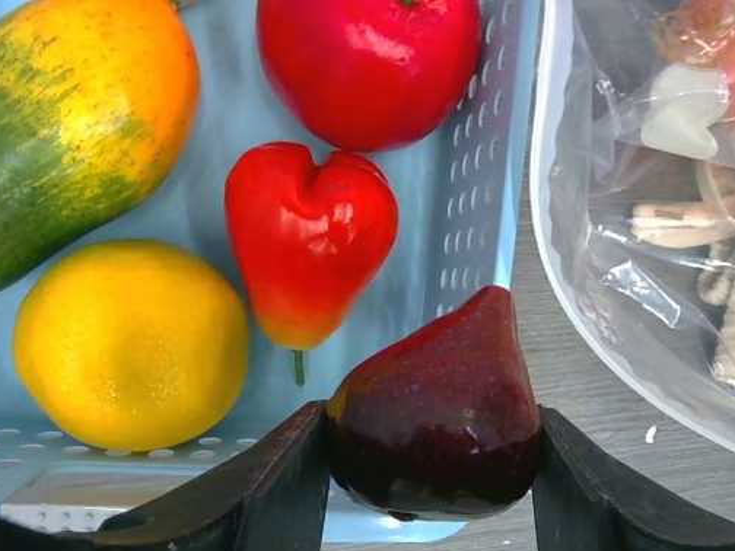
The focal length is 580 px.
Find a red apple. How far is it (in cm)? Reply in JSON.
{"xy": [371, 73], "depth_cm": 18.4}
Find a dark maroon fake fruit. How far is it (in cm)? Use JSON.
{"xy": [432, 421], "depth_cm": 12.1}
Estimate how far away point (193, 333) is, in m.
0.197
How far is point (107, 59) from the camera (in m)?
0.174
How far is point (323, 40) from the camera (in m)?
0.179
